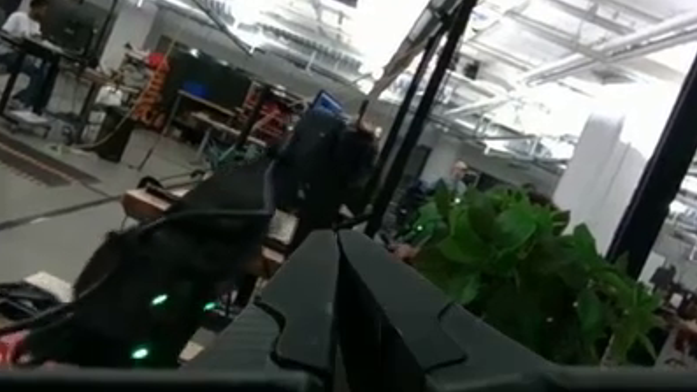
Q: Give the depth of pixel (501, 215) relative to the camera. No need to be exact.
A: I'd estimate 55 cm.
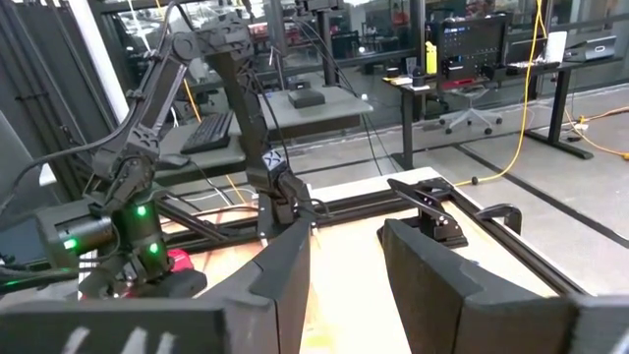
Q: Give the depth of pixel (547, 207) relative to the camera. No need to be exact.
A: I'd estimate 204 cm.
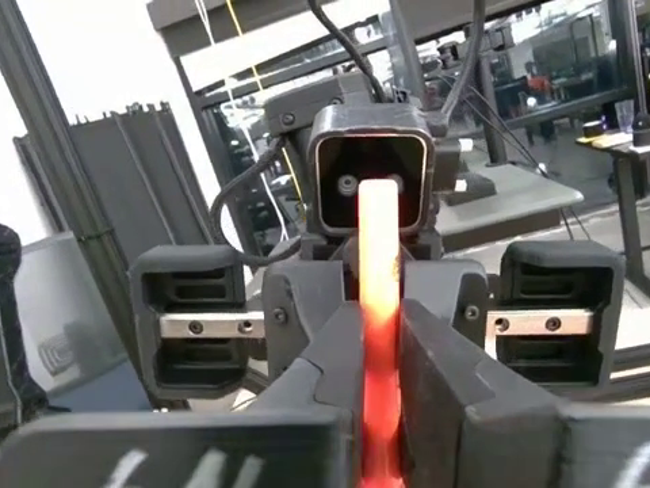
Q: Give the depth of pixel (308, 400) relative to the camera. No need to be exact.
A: I'd estimate 6 cm.
